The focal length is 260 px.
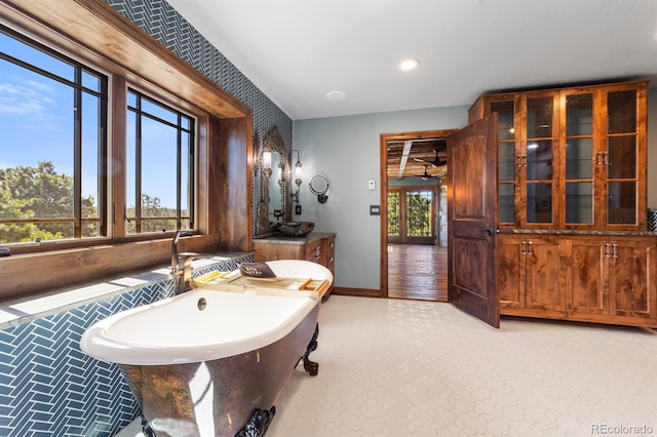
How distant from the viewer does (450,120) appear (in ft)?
10.5

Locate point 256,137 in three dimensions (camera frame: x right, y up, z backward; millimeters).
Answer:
(-747, 832, -2699)

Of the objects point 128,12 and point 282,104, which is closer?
point 128,12

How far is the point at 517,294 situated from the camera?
2.64m

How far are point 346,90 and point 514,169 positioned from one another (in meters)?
1.95

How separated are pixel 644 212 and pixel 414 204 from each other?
698 cm

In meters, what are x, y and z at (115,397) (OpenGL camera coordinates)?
(-1.03, -0.87, -1.27)

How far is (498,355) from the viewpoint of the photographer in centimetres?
204

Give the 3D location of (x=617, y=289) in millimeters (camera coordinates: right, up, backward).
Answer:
(2692, -665, -2436)

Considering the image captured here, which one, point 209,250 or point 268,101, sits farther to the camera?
point 268,101

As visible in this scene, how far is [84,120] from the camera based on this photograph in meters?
1.46

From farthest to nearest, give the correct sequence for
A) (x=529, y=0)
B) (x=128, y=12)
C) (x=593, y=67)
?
(x=593, y=67) → (x=529, y=0) → (x=128, y=12)

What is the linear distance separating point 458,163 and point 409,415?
2.54 metres

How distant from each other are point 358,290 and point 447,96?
256 cm

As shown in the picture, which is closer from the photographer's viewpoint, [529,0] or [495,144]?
[529,0]

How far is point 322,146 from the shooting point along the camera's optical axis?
3.58 metres

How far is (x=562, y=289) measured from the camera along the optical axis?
8.34 ft

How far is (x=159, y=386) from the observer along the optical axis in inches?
33.5

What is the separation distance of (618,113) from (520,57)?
50.6 inches

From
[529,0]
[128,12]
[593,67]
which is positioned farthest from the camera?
[593,67]

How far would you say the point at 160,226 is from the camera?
6.48 feet

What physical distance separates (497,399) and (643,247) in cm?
218

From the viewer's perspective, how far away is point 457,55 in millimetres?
2145
